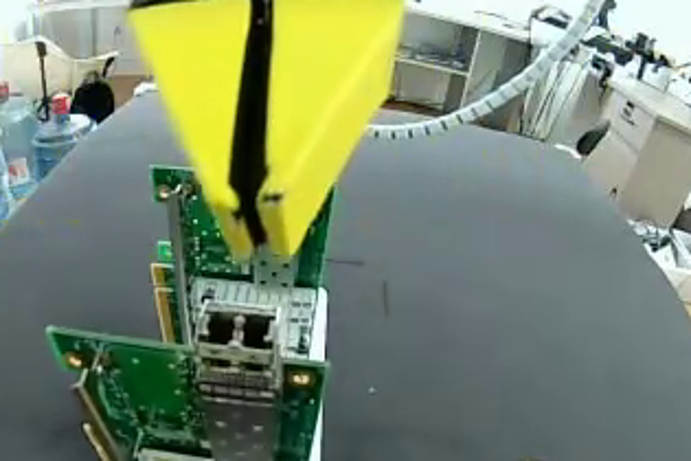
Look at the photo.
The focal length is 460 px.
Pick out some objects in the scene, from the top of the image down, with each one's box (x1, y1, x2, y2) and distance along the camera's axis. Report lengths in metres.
1. blue water bottle: [33, 92, 92, 180]; 1.272 m
2. green circuit board: [151, 167, 333, 288]; 0.168 m

